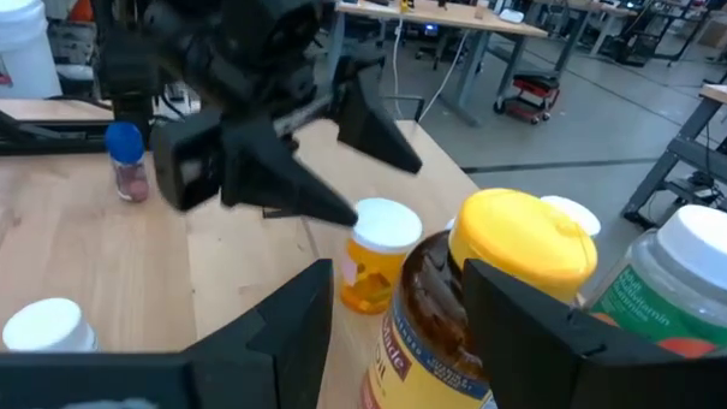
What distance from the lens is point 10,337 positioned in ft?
0.825

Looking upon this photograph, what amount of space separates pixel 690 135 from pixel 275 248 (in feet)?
8.382

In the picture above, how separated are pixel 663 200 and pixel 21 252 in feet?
10.315

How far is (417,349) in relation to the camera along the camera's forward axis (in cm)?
14.8

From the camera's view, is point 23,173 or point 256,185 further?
point 23,173

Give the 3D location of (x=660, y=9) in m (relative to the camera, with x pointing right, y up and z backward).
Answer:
(3.724, 2.452, -4.881)

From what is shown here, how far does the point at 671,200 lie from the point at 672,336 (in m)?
2.981

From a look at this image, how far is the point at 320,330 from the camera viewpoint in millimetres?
86

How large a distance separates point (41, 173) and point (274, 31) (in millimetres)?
496

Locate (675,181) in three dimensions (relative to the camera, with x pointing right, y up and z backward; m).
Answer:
(1.933, 0.145, -2.401)

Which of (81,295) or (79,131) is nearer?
(81,295)

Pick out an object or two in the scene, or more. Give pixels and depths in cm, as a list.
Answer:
- yellow-lidded amber jar [438, 298]: 14.1 cm

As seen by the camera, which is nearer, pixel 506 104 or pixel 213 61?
pixel 213 61

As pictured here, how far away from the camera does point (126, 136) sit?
469 millimetres

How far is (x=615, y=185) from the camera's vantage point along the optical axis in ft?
8.986

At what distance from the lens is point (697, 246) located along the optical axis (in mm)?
186

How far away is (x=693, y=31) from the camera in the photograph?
195.83 inches

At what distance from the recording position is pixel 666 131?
12.710 feet
